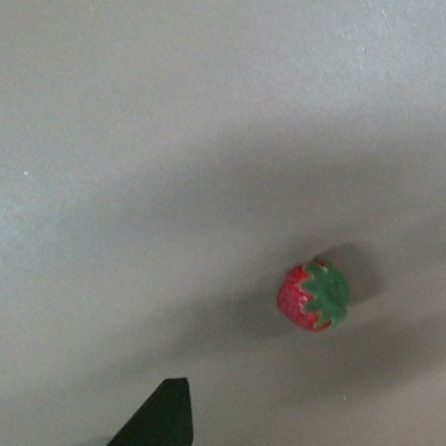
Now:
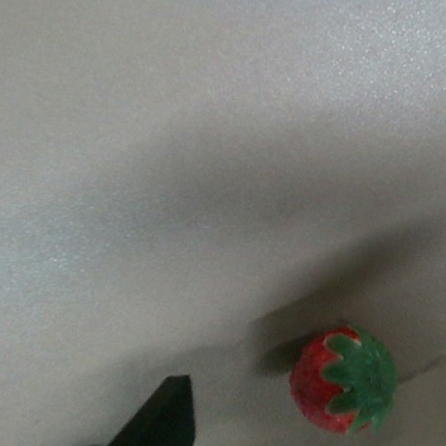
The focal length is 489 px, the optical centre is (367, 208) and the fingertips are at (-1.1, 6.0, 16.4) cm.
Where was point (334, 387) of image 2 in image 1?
[308, 296]
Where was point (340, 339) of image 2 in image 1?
[314, 266]
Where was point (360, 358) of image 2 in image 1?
[326, 279]
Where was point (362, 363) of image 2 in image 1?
[326, 282]
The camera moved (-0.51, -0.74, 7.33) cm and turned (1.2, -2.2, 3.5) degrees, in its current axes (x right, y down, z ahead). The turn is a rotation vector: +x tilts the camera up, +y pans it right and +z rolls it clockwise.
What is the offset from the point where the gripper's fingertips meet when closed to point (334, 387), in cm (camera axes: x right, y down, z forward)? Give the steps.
In image 1: (308, 296)
Lens distortion: small
With the camera's turn undone = (308, 296) rotated by (-1.2, 2.2, -3.5) degrees = (333, 309)
Shift in y = 309 - 387 = -78 px
Pixels from centre = 309 - 208 = 101 px
Depth = (focal length * move down - pixels from centre * move ahead) / shift = (489 * (-0.74) - 101 * 7.33) / (-78) = (-361.86 - 740.33) / (-78) = -1102.19 / (-78) = 14.1 cm
Right of the camera = (x - centre x) * depth / focal length = (334 - 367) * 14.1 / 489 = -1.0 cm
Down from the camera = (y - centre y) * depth / focal length = (387 - 208) * 14.1 / 489 = 5.2 cm
From the fingertips = (right, down, depth) - fingertips = (-1.0, 5.2, 14.1) - (-1.1, 6.0, 16.4) = (0.1, -0.8, -2.3) cm
Between the fingers? maybe
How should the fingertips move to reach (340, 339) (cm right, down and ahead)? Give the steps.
In image 1: (314, 266)
Lens distortion: small
With the camera's turn undone = (314, 266) rotated by (-1.2, 2.2, -3.5) degrees = (337, 279)
Shift in y = 279 - 339 = -60 px
Pixels from centre = 279 - 208 = 71 px
Depth = (focal length * move down - pixels from centre * move ahead) / shift = (489 * (-0.74) - 71 * 7.33) / (-60) = (-361.86 - 520.43) / (-60) = -882.29 / (-60) = 14.7 cm
Right of the camera = (x - centre x) * depth / focal length = (340 - 367) * 14.7 / 489 = -0.8 cm
Down from the camera = (y - centre y) * depth / focal length = (339 - 208) * 14.7 / 489 = 3.9 cm
From the fingertips = (right, down, depth) - fingertips = (-0.8, 3.9, 14.7) - (-1.1, 6.0, 16.4) = (0.3, -2.1, -1.7) cm
Between the fingers? no
